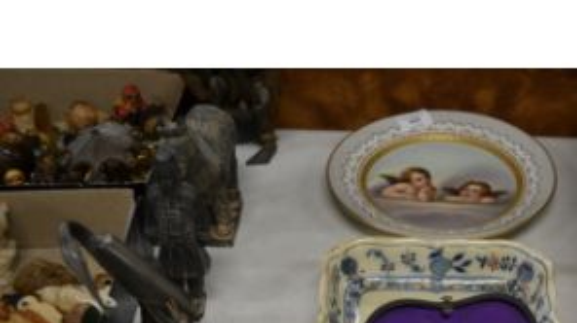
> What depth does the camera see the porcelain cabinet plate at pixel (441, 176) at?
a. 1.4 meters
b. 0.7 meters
a.
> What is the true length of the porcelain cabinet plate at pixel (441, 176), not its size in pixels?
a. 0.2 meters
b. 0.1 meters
a.
